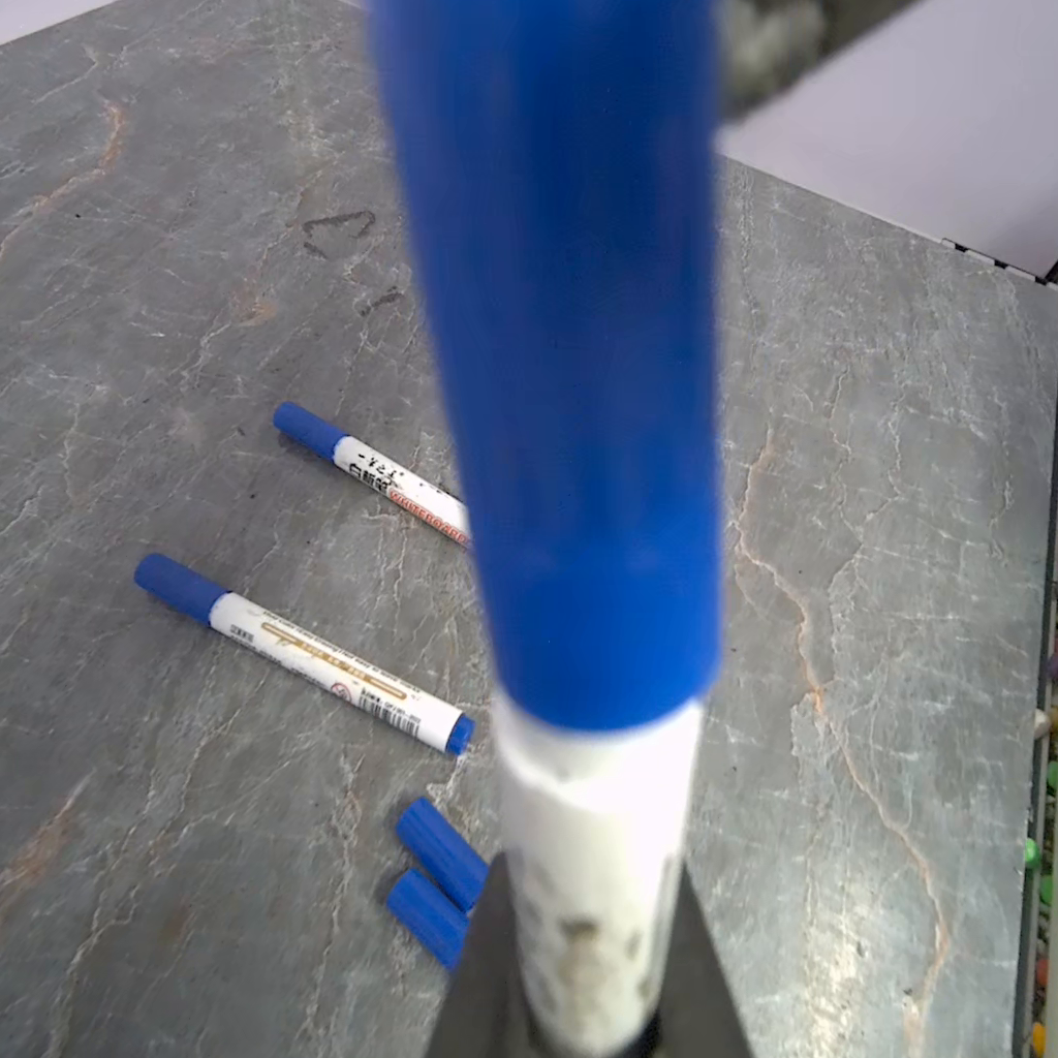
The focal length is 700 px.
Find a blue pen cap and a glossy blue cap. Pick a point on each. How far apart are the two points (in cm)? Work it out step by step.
Blue pen cap: at (424, 830), depth: about 22.3 cm
Glossy blue cap: at (161, 576), depth: about 25.8 cm
Offset across the image: about 12.7 cm
Depth offset = 25.8 - 22.3 = 3.5 cm
Total distance = sqrt(offset across the image^2 + depth offset^2) = sqrt(12.7^2 + 3.5^2) = 13.2 cm
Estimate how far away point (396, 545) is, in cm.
29.1
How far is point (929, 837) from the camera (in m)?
0.25
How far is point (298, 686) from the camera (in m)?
0.25
